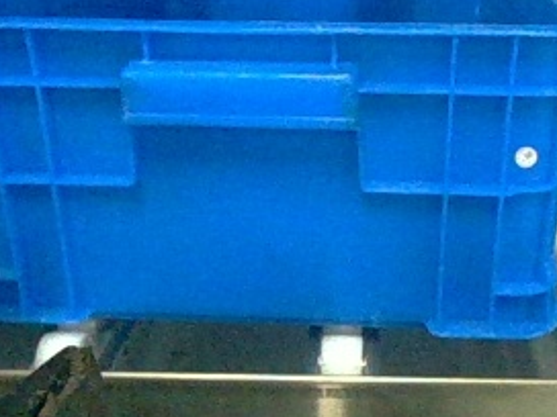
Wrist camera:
- Say the depth of pixel [478, 3].
(A) 42.8 cm
(B) 23.8 cm
(C) 76.8 cm
(D) 13.3 cm
- C
- Say the depth of pixel [379, 344].
(A) 20.3 cm
(B) 44.0 cm
- B
- Say the depth of pixel [109, 3].
(A) 186.1 cm
(B) 108.2 cm
(C) 62.9 cm
- C
